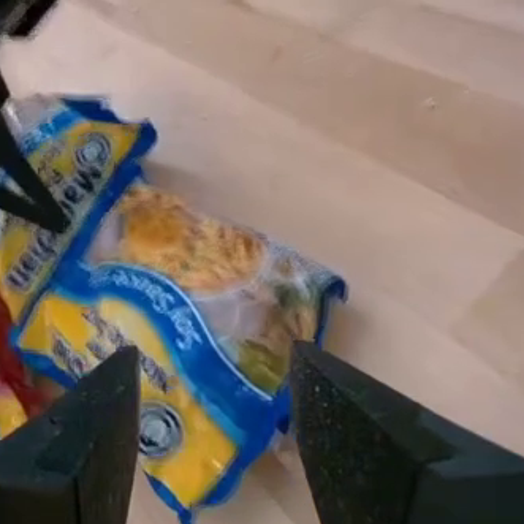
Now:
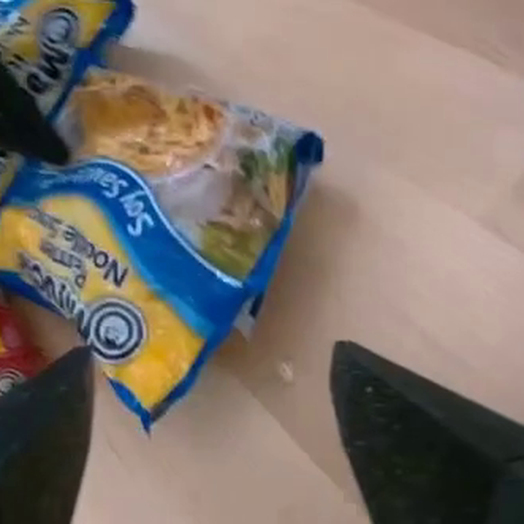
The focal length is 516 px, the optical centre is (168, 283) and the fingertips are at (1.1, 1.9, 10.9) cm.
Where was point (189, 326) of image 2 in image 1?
[223, 432]
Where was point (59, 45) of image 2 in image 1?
[92, 163]
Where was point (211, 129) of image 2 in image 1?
[249, 258]
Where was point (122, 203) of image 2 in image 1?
[170, 317]
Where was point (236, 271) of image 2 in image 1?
[268, 386]
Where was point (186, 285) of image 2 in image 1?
[223, 396]
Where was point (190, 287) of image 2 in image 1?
[227, 397]
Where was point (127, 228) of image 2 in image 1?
[176, 342]
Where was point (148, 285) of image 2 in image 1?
[189, 393]
